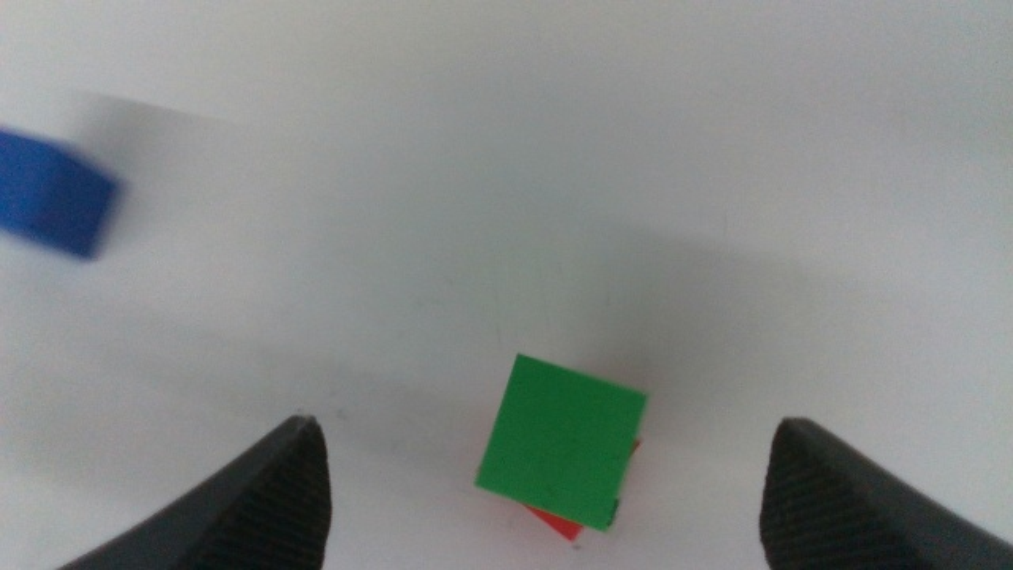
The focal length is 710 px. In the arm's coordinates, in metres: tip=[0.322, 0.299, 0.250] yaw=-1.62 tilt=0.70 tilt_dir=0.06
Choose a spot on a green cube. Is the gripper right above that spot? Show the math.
Green cube: at (567, 420)
Spot straight below the gripper: (564, 507)
Error right in the image ≈ 0.002 m
Error up in the image ≈ 0.030 m
Image right, in the arm's axes = (cos(yaw), sin(yaw)) = (cos(-1.62), sin(-1.62)) = (-0.049, -0.999)
Image up, in the arm's axes = (-sin(yaw), cos(yaw)) = (0.999, -0.049)
Move = error right * image right + error up * image up = 0.002 * (-0.049, -0.999) + 0.030 * (0.999, -0.049) = (0.030, -0.003) m
Goal = tip + move = (0.322, 0.299) + (0.030, -0.003) = (0.352, 0.296) m
Distance to move = sqrt(0.030^2 + (-0.003)^2) = 0.030 m
Lined up (within 0.02 m)? 0.030 >= 0.02, so no
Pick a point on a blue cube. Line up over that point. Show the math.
Blue cube: at (57, 195)
Spot straight below the gripper: (564, 507)
Error right in the image ≈ -0.248 m
Error up in the image ≈ 0.149 m
Image right, in the arm's axes = (cos(yaw), sin(yaw)) = (cos(-1.62), sin(-1.62)) = (-0.049, -0.999)
Image up, in the arm's axes = (-sin(yaw), cos(yaw)) = (0.999, -0.049)
Move = error right * image right + error up * image up = -0.248 * (-0.049, -0.999) + 0.149 * (0.999, -0.049) = (0.161, 0.240) m
Goal = tip + move = (0.322, 0.299) + (0.161, 0.240) = (0.483, 0.539) m
Distance to move = sqrt(0.161^2 + 0.240^2) = 0.289 m
Lined up before moving (within 0.02 m)? 0.289 >= 0.02, so no
